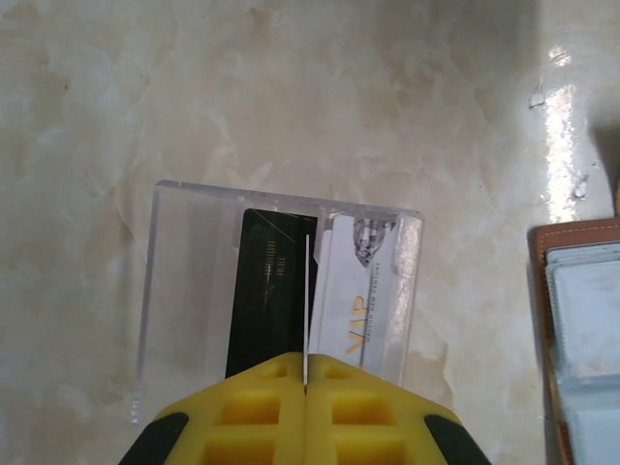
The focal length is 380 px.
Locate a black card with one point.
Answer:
[265,290]

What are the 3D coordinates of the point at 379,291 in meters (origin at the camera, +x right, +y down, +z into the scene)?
(0.036, 0.026, 0.182)

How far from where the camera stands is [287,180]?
8.21 inches

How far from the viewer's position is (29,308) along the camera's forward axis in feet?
0.744

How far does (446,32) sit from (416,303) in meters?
0.143

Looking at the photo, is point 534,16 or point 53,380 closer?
point 534,16

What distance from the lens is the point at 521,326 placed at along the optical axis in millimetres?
197

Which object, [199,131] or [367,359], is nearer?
[367,359]

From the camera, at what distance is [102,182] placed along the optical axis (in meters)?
0.220

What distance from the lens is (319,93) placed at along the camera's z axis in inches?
8.09

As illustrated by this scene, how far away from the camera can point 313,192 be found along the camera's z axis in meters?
0.207

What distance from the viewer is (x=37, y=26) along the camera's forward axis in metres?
0.220

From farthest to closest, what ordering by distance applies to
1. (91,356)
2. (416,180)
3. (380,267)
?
(91,356) > (416,180) > (380,267)

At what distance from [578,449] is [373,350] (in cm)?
11.3

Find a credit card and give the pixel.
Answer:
[306,290]

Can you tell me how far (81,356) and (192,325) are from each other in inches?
2.83

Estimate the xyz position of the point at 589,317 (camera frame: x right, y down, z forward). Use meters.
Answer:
(0.139, 0.040, 0.183)

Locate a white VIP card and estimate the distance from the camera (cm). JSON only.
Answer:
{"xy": [363, 290], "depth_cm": 17.5}

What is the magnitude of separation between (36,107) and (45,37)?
4.1 cm

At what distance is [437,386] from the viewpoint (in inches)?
7.99

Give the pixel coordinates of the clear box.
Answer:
(184, 290)
